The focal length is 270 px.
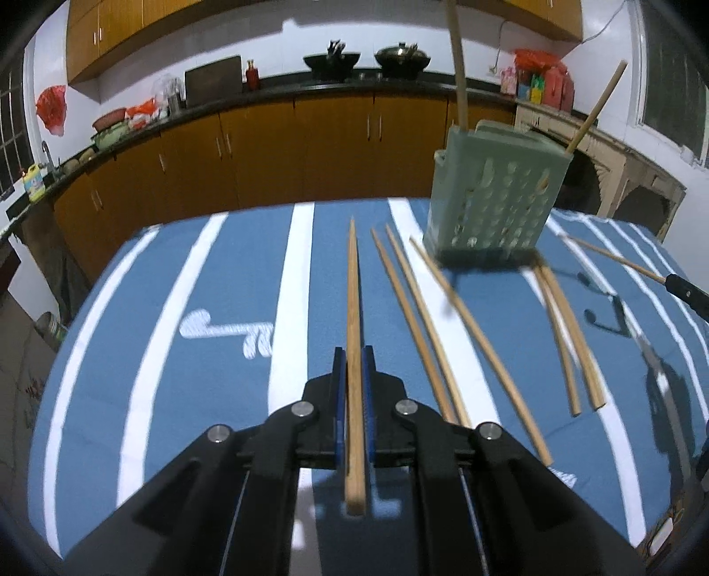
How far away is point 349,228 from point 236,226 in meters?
0.157

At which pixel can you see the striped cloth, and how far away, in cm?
[212,283], 26.4 cm

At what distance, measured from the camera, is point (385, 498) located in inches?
5.01

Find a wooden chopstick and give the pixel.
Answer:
[353,310]

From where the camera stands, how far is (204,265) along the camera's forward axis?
0.934ft

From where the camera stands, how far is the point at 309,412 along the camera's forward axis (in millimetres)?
74

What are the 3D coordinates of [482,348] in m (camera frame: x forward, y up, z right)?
(0.200, -0.048, 0.105)

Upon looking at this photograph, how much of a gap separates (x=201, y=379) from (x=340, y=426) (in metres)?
0.166

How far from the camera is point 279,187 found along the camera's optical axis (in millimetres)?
1358

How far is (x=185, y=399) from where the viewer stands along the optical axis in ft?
0.560

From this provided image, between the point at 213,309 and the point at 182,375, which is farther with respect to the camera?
the point at 213,309

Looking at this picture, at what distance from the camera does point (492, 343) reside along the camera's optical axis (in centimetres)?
20.5

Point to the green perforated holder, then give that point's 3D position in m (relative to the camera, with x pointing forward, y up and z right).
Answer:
(492, 199), at (0.217, 0.082, 0.127)

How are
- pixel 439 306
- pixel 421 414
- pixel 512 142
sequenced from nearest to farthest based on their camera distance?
pixel 421 414 → pixel 512 142 → pixel 439 306

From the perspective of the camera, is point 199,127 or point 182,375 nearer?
point 182,375

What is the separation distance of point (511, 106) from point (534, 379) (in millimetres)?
1542

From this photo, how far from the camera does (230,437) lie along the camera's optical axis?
0.059m

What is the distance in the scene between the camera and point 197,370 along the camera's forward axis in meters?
0.190

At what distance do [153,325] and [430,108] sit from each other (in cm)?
140.9

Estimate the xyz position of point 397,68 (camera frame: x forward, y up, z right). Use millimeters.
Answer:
(1119, 1212, 240)
